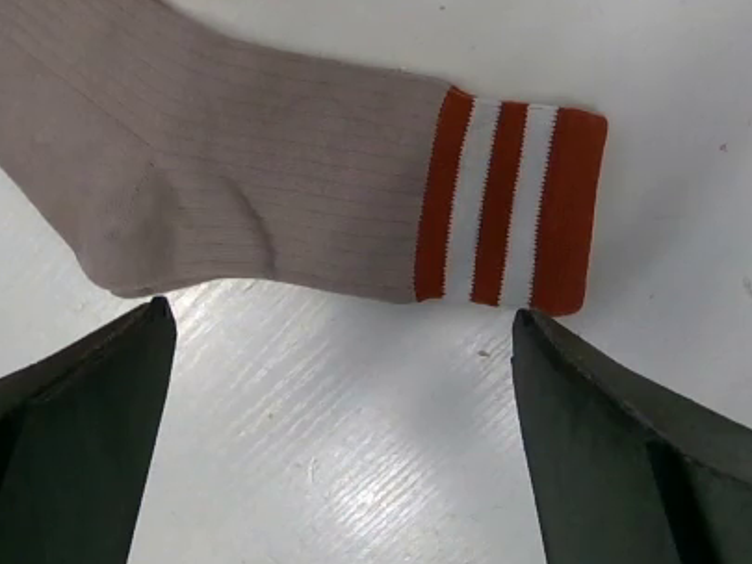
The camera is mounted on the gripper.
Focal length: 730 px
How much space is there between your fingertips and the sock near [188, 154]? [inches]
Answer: 5.0 in.
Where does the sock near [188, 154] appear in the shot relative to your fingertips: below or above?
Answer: Above.
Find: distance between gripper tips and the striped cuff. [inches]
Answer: 4.5 in.
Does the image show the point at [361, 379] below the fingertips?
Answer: Yes.
